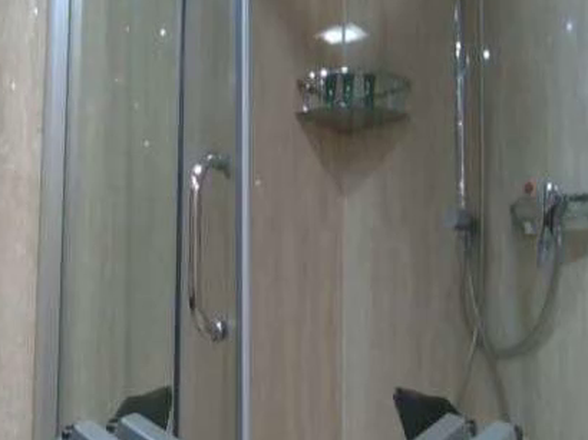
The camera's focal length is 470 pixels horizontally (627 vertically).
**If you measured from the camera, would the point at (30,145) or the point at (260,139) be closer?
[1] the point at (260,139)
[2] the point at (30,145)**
[2] the point at (30,145)

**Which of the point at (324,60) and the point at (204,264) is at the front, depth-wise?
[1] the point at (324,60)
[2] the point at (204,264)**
[2] the point at (204,264)

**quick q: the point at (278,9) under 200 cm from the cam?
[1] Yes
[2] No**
[1] Yes

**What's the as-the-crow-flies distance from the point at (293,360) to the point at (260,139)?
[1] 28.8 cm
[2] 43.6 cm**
[2] 43.6 cm

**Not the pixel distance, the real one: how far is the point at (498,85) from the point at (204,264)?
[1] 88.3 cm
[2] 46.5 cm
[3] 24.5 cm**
[1] 88.3 cm

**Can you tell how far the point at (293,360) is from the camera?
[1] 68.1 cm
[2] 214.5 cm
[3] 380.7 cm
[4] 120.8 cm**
[4] 120.8 cm

